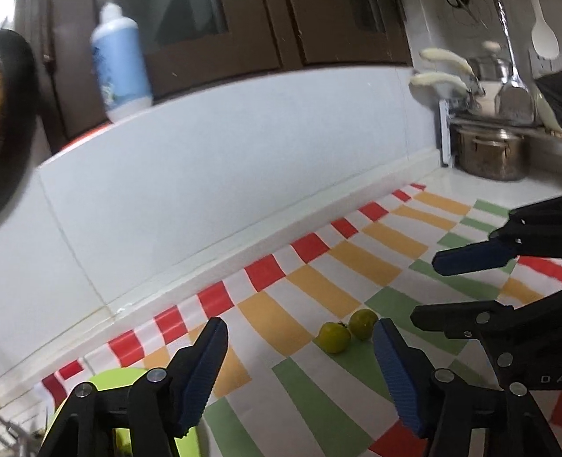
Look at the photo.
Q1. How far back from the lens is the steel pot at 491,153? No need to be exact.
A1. 43 centimeters

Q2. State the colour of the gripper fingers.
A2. The gripper fingers are black.

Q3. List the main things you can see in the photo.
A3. Striped tablecloth, two small round fruits, metal pots, utensils, bottle, green dish, black gripper parts

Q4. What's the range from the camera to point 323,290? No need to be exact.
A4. 31 centimeters

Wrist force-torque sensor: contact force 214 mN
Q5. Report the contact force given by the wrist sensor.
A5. 214 mN

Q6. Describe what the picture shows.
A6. Black robotic gripper fingers reach over a striped cloth with two small round fruits on it, with metal pots and utensils in the background.

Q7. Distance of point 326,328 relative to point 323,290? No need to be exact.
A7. 8 centimeters

